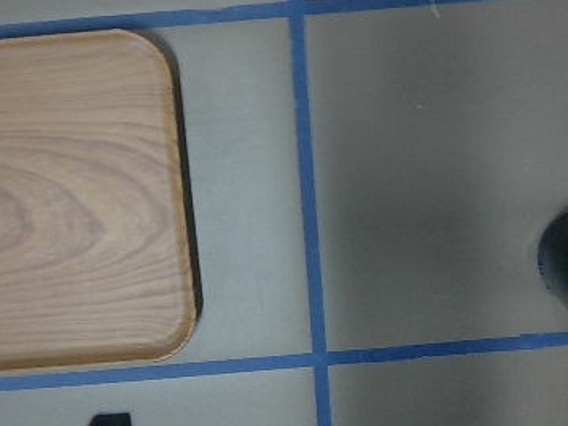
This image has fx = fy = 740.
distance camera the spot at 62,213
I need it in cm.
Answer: about 49.5 cm
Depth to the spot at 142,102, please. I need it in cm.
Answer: about 47.5 cm
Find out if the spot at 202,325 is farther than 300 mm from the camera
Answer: yes
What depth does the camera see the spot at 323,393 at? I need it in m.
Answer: about 0.526 m
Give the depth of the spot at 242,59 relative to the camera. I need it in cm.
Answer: about 46.9 cm
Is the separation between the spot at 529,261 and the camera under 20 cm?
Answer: no
